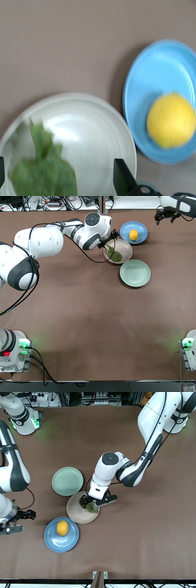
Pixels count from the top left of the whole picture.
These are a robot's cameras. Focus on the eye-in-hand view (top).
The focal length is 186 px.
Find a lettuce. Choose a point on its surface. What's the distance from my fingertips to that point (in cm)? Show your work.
Where the fingertips would meet: pixel (59, 167), depth ≈ 16.4 cm
Lettuce: pixel (45, 181), depth ≈ 16.9 cm
Ahead = object depth − fingertip depth = 16.9 − 16.4 = 0.5 cm
Right of the fingertips ≈ -1.3 cm
Down from the fingertips ≈ 1.5 cm
Distance = √(ahead² + right² + down²) = √(0.5² + (-1.3)² + 1.5²) = 2.0 cm
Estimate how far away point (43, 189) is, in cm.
16.7
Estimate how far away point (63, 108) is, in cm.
23.2
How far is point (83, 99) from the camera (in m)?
0.235
